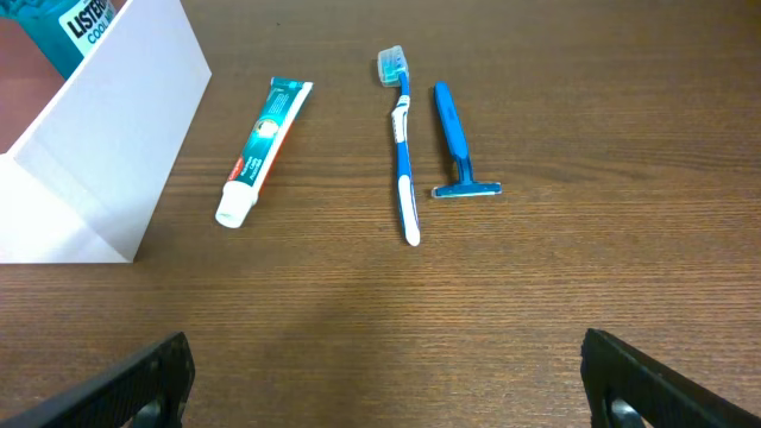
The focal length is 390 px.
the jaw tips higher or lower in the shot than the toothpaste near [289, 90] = lower
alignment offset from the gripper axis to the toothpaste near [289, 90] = 3 inches left, 1 inch up
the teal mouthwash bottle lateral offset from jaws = 7 inches left
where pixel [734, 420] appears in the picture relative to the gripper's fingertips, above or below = below
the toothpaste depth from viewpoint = 12 inches
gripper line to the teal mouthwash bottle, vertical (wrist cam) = 3 inches up
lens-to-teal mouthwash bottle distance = 8 inches
